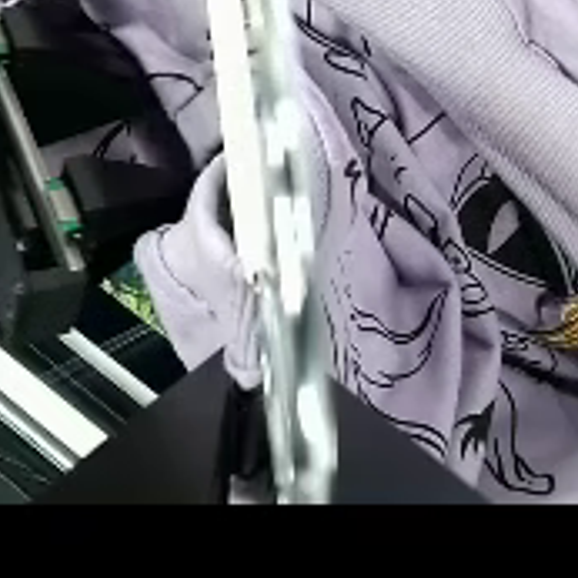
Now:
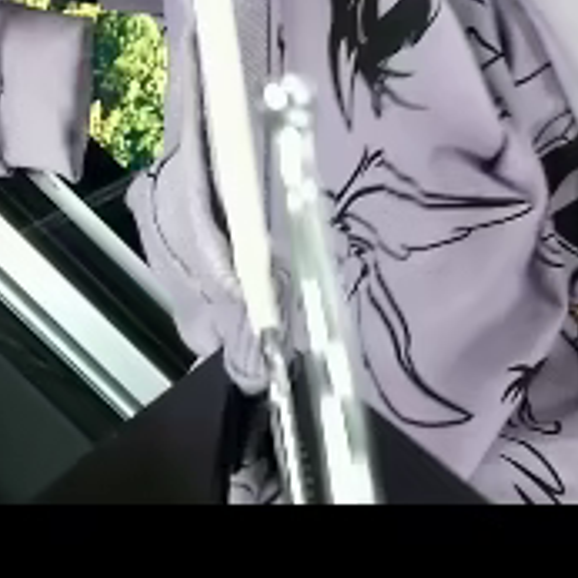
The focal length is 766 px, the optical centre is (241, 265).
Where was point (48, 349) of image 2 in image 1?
[50, 465]
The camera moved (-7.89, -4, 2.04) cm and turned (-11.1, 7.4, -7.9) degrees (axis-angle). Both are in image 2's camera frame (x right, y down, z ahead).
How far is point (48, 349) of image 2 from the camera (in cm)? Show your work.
Same point in image 1: (50, 465)
Lens distortion: small
Corrected for the turn = (50, 465) rotated by (11.1, -7.4, 7.9) degrees = (-68, 283)
Parallax in x = -68 − 48 = -116 px
Pixels from centre = -68 − 241 = -309 px
Depth = (focal length × move right − pixels from centre × move ahead) / parallax = (766 × (-7.89) − (-309) × 2.04) / (-116) = (-6043.74 − (-630.36)) / (-116) = -5413.38 / (-116) = 46.7 cm
